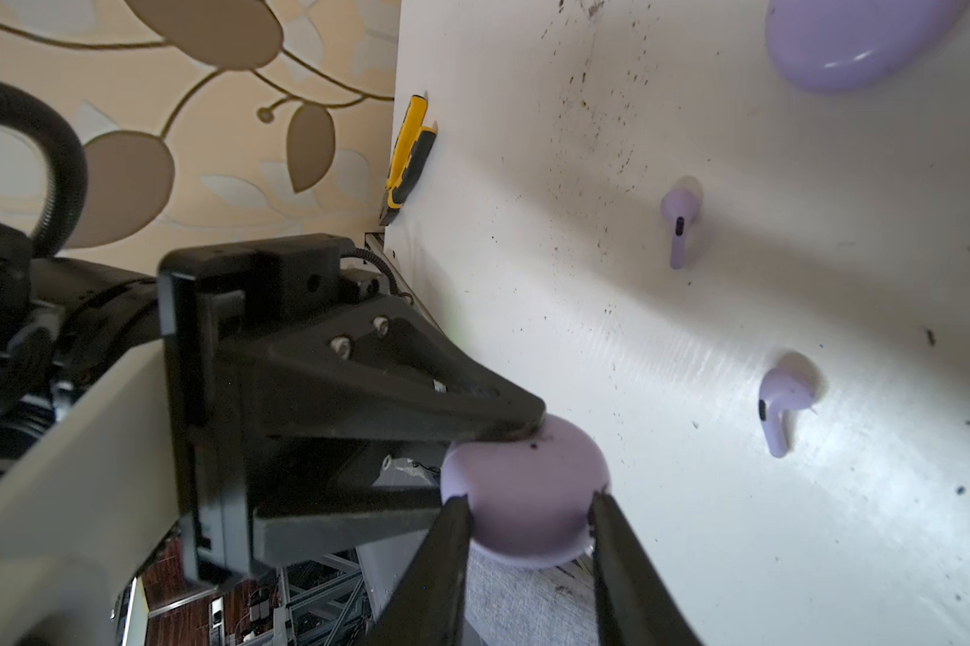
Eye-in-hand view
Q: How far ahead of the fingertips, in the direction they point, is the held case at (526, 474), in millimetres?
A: 12 mm
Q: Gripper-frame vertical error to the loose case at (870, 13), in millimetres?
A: up 102 mm
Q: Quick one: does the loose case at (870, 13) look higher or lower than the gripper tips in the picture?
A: higher
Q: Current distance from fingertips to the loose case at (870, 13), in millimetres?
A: 157 mm
